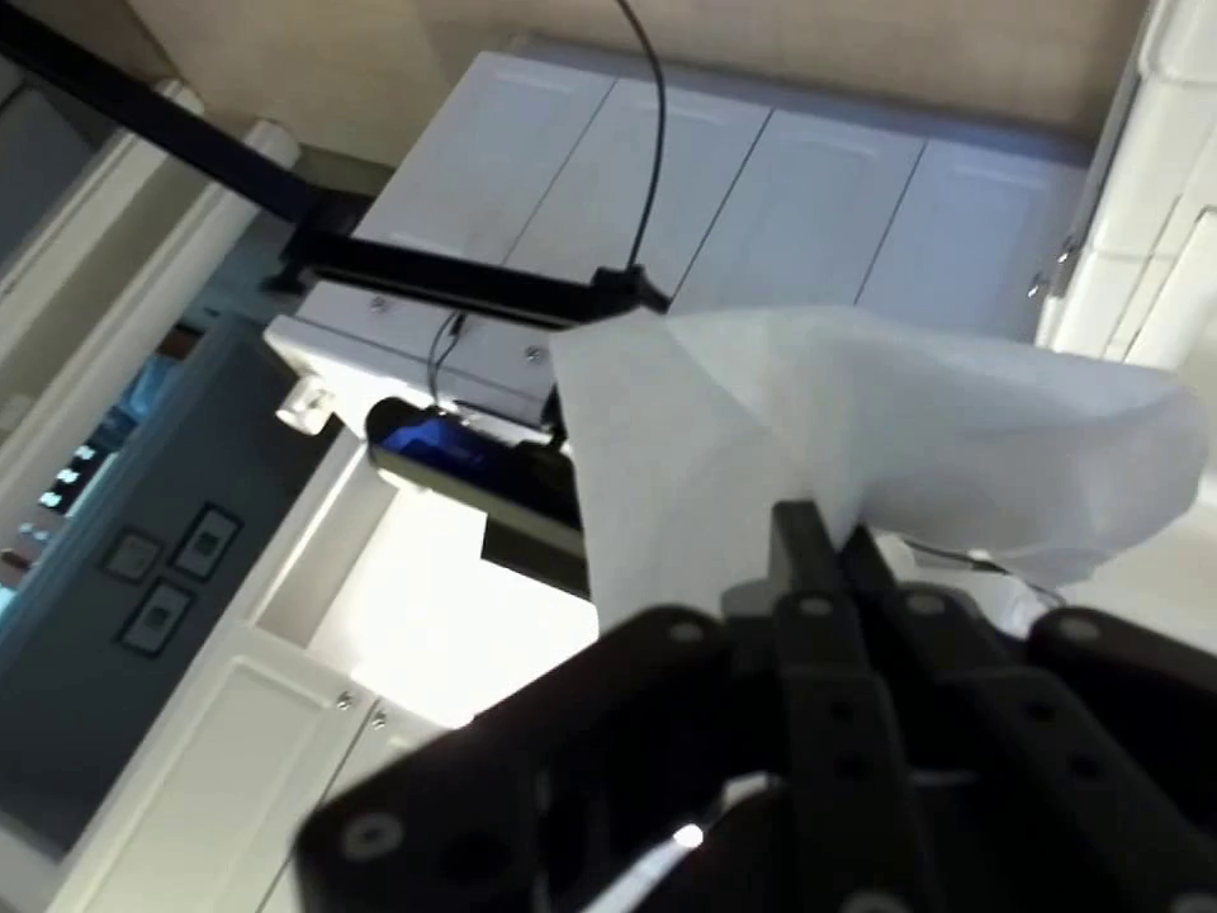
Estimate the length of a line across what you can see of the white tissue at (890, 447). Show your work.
Physical size ≈ 12.1 cm
Opposite edges: (574, 475), (1204, 420)
Size in pixels = sqrt((1204 - 574)^2 + (475 - 420)^2) = 632 px
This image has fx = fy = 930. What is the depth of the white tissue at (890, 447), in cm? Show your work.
Depth = focal length * physical size / size in pixels = 930 * 12.1 / 632 = 17.8 cm
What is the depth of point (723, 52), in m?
1.893
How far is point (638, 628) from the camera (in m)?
0.120
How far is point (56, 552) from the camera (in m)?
5.314
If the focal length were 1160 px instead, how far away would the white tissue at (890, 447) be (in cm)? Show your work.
Depth = focal length * physical size / size in pixels = 1160 * 12.1 / 632 = 22.2 cm
